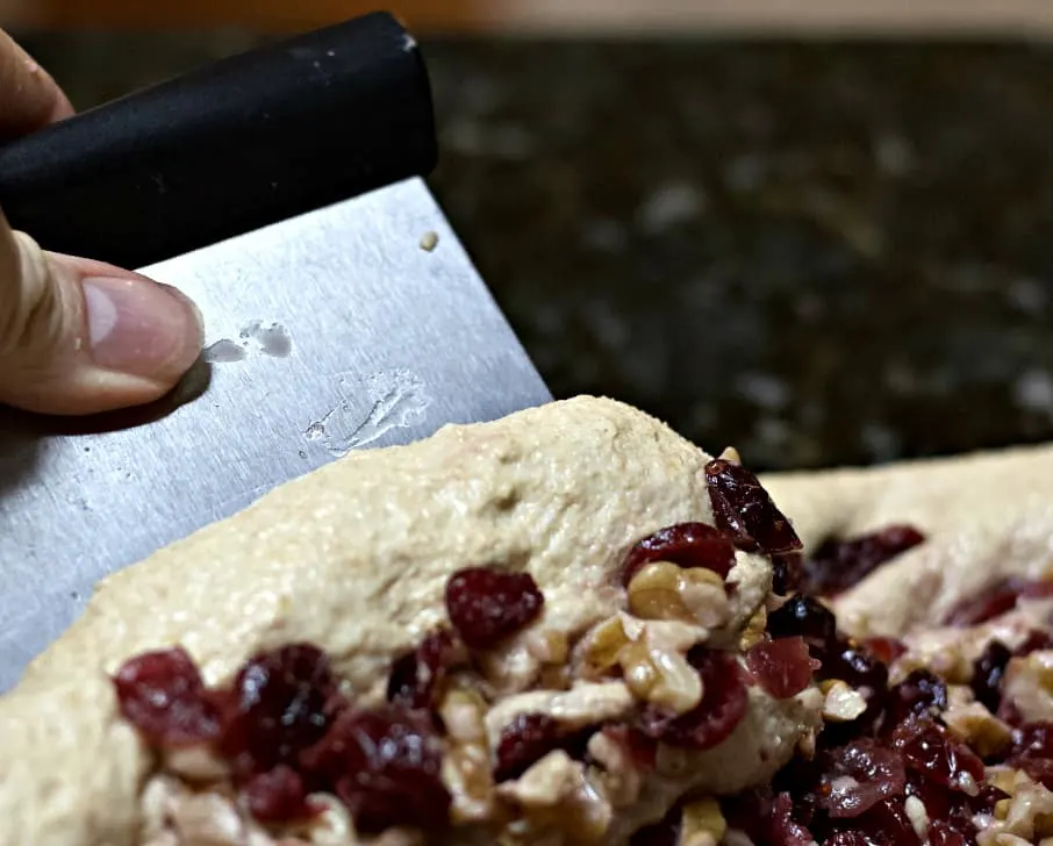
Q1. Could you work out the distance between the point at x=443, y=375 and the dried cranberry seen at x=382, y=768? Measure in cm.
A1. about 7.2 cm

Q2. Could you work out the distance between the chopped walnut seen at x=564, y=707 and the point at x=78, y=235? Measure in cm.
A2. about 10.3 cm

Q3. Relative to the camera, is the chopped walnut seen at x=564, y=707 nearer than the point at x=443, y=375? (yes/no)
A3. yes

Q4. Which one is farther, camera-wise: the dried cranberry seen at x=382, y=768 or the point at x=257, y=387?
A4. the point at x=257, y=387

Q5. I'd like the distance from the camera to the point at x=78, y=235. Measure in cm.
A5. about 26.8 cm

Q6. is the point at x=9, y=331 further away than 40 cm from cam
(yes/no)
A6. no

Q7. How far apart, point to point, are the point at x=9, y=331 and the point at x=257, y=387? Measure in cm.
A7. about 3.6 cm

